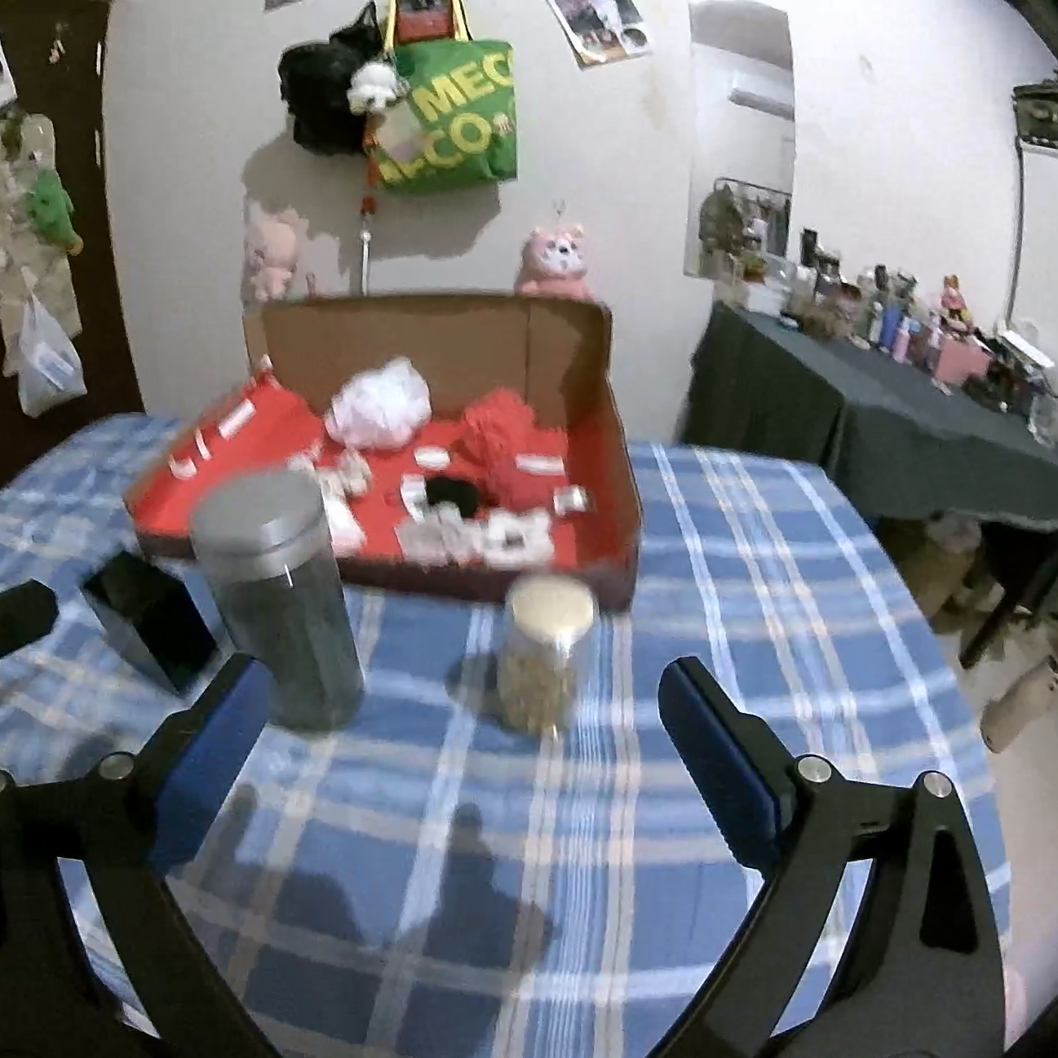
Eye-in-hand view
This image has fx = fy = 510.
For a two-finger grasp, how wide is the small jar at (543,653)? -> About 3.1 centimeters.
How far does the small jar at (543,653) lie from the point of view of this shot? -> About 20.0 centimeters.
